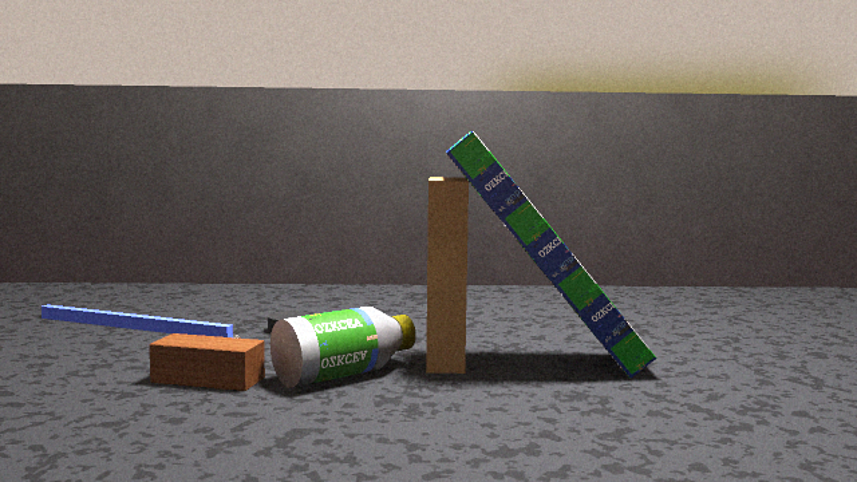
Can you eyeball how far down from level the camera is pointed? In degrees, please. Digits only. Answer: 8
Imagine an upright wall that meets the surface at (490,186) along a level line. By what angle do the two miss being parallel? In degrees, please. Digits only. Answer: 0
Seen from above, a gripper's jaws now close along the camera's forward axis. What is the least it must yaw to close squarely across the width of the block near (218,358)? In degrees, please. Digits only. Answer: 13
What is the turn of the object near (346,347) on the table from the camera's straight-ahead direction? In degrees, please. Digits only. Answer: 52
